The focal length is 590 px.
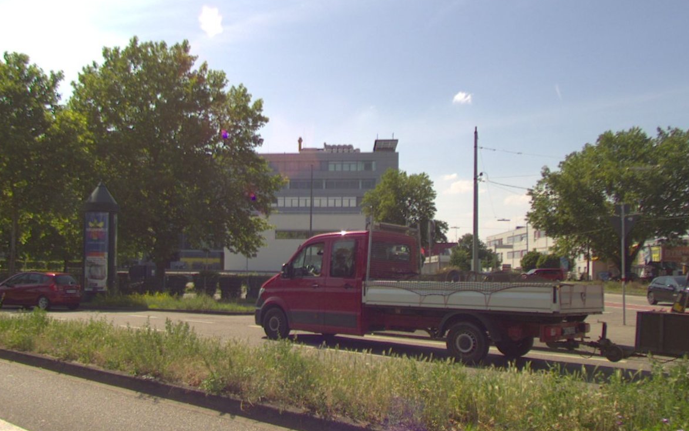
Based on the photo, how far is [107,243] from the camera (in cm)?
2486

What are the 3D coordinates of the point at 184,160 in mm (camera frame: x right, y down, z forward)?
(-9387, -3131, 33756)

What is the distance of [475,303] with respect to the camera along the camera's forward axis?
958cm

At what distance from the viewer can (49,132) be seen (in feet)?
95.3

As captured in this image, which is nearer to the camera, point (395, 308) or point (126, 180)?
point (395, 308)

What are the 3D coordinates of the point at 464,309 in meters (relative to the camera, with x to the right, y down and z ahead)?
(1.94, 1.50, 9.73)

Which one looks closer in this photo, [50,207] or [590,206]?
[50,207]

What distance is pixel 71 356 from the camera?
7694mm

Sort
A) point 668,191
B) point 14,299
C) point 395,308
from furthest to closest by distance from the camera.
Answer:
point 668,191 > point 14,299 > point 395,308

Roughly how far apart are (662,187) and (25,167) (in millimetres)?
77498

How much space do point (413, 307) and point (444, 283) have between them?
166 cm

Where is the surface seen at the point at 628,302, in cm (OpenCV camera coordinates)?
(399, 122, 874)

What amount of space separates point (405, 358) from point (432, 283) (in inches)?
73.4

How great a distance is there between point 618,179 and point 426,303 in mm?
78885

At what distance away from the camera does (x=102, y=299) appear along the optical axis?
23.3 m

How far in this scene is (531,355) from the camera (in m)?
9.03

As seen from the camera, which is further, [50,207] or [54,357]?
[50,207]

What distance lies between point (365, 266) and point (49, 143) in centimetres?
2315

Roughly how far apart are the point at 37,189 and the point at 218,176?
41.2 ft

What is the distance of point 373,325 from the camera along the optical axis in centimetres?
1086

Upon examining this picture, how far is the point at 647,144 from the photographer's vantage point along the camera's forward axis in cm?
8432

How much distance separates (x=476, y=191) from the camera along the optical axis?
37.7 m

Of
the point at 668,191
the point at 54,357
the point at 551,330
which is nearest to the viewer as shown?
the point at 54,357
